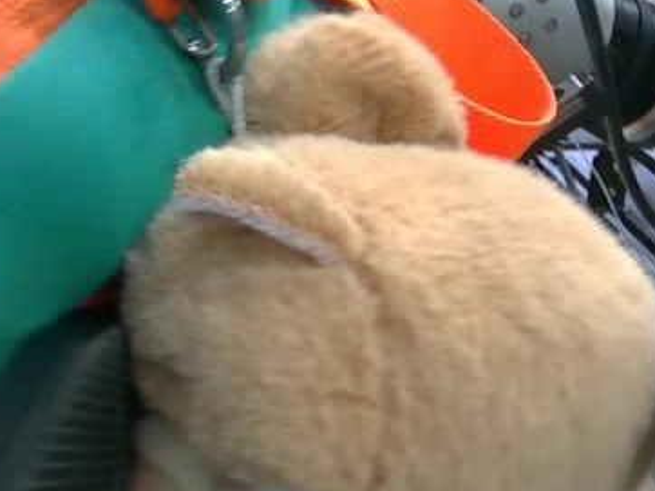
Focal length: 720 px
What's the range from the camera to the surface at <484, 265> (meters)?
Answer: Looks like 0.073 m.
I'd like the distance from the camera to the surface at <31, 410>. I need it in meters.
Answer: Close to 0.067 m.
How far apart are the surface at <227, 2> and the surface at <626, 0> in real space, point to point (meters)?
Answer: It's about 0.245 m.
